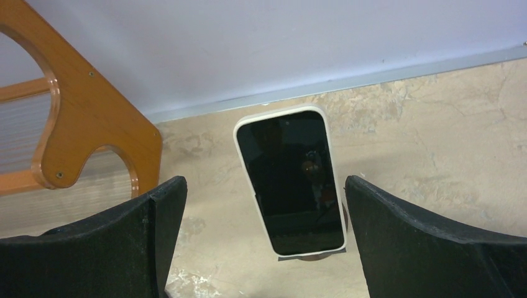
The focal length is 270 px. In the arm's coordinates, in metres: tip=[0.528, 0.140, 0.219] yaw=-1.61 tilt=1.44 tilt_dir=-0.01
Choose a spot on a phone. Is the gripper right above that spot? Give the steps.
Phone: pixel (282, 142)
Going straight down, the gripper lands at: (294, 235)
Gap right in the image ~ 0.003 m
Gap up in the image ~ 0.053 m
Image right, in the arm's axes = (cos(yaw), sin(yaw)) = (cos(-1.61), sin(-1.61)) = (-0.039, -0.999)
Image up, in the arm's axes = (-sin(yaw), cos(yaw)) = (0.999, -0.039)
Move = gap right * image right + gap up * image up = 0.003 * (-0.039, -0.999) + 0.053 * (0.999, -0.039) = (0.053, -0.005) m
Target = tip + move = (0.528, 0.140) + (0.053, -0.005) = (0.581, 0.135) m
Length of the move = sqrt(0.053**2 + (-0.005)**2) = 0.053 m
Lined up (within 0.02 m)? 0.053 >= 0.02, so no
